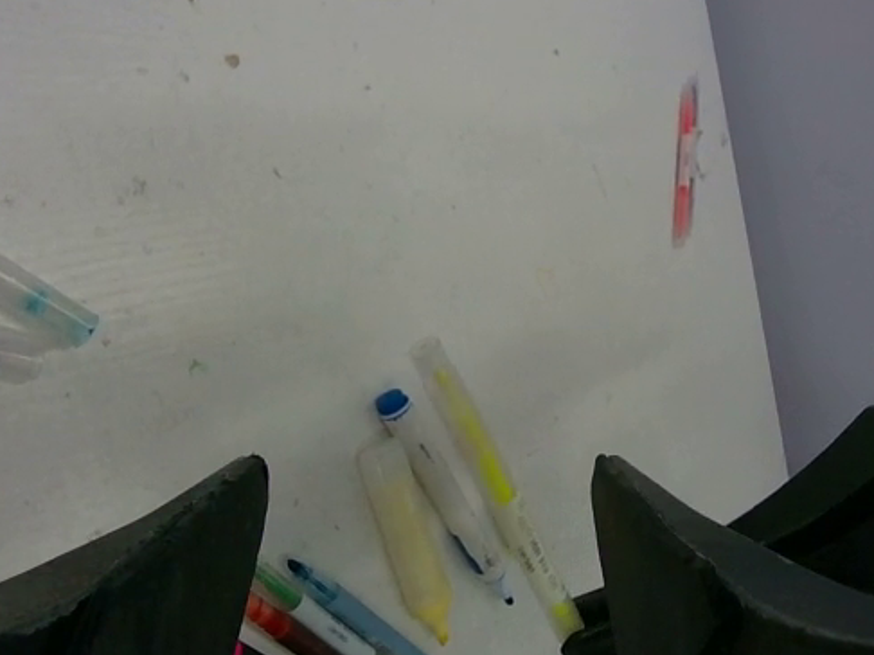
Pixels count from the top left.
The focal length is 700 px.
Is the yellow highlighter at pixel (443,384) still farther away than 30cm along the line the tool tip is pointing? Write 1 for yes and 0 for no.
0
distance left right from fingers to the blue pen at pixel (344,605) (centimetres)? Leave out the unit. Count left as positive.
4.7
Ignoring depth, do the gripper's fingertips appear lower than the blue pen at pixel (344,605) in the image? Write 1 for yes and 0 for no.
0
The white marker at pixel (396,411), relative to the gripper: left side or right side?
left
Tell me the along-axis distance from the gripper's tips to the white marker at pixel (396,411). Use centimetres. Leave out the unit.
11.0
